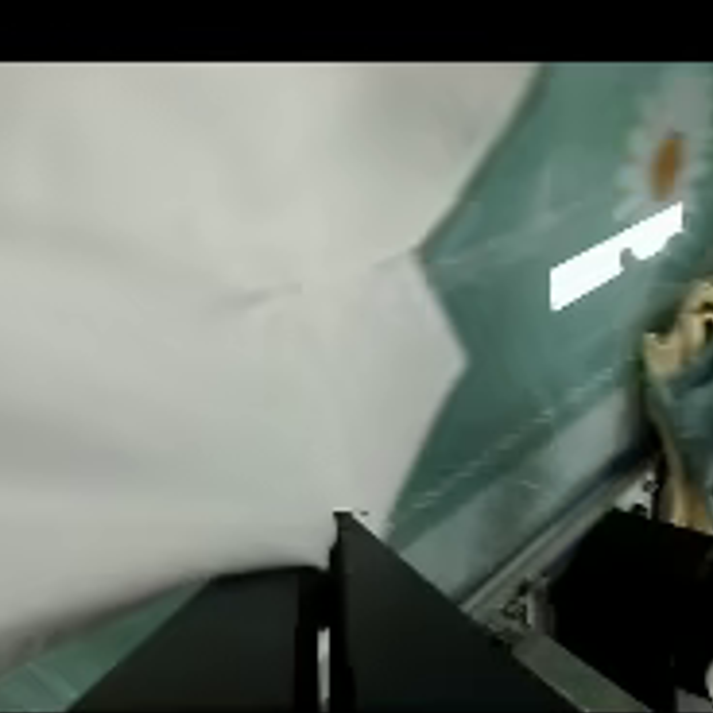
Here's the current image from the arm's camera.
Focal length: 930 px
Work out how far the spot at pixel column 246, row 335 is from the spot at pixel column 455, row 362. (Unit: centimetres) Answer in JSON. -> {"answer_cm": 14}
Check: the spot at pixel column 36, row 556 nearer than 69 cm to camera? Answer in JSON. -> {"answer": true}
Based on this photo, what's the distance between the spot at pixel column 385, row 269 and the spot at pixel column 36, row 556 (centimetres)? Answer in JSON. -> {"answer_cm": 17}
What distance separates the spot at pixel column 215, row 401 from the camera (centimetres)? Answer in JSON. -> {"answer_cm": 32}
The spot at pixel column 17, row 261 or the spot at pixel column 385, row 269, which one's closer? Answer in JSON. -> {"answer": "spot at pixel column 17, row 261"}
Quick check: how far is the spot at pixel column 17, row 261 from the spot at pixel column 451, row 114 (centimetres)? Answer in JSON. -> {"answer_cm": 19}
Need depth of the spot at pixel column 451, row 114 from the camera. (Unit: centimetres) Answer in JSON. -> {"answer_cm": 37}
